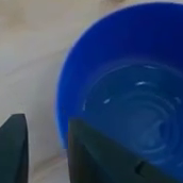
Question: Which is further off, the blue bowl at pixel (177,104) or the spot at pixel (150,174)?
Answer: The blue bowl at pixel (177,104).

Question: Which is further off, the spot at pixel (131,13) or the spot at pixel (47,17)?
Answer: The spot at pixel (47,17).

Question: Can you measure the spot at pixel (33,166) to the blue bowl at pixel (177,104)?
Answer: 9.6 cm.

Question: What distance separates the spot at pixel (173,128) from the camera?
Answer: 22.3 cm.

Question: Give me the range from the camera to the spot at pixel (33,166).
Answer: 20.0 cm.

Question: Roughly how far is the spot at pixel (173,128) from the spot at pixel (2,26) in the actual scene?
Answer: 12.5 cm.

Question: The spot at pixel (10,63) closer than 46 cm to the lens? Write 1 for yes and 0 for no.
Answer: 1

